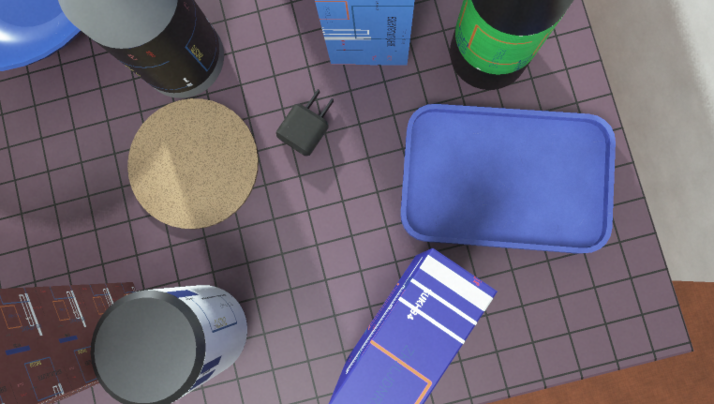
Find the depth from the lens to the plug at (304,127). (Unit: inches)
About 18.9 inches.
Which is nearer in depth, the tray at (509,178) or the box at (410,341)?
The box, it seems.
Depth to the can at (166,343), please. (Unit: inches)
Close to 14.2 inches.
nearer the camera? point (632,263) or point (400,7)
Point (400,7) is in front.
